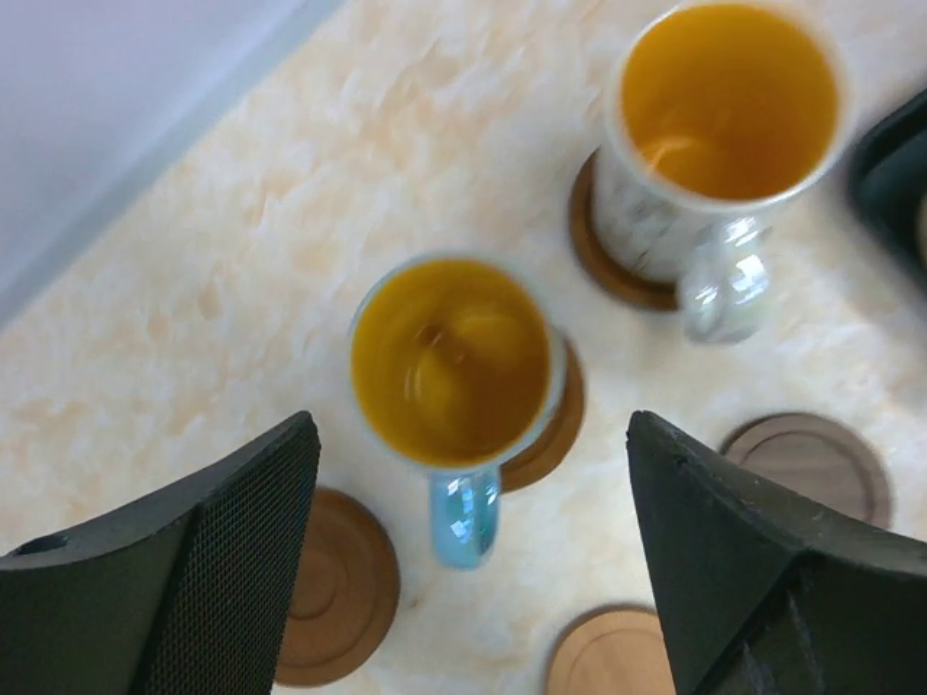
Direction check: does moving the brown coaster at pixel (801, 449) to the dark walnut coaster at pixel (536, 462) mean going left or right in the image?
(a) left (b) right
a
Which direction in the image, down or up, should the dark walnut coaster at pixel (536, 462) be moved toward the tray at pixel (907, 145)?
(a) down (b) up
b
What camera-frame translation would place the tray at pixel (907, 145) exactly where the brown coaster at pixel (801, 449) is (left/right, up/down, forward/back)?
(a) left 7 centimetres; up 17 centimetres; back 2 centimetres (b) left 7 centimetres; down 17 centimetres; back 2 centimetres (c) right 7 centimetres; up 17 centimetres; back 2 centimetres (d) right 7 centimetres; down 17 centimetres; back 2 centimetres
b
